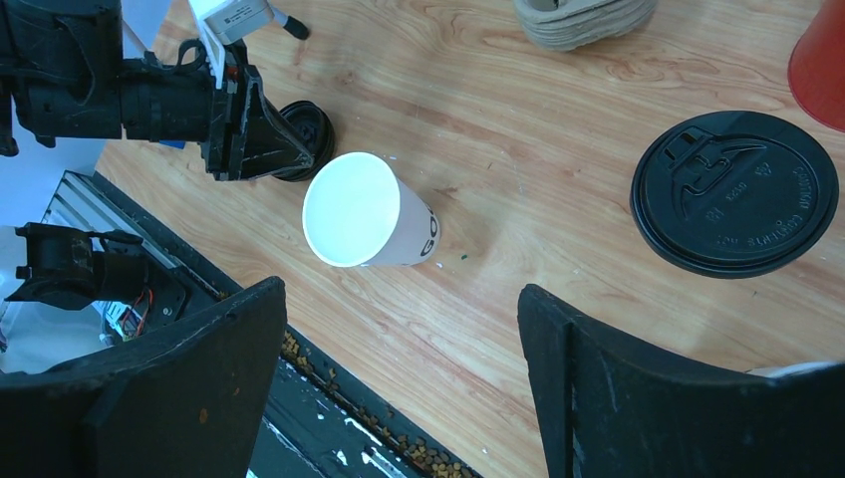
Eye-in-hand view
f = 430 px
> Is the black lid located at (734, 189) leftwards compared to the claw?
Nope.
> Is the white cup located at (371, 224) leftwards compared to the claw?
Yep.
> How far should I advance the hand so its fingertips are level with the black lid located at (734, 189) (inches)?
That'd be 2.9 in.
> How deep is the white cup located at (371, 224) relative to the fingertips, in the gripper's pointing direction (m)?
About 0.130 m, forward only.
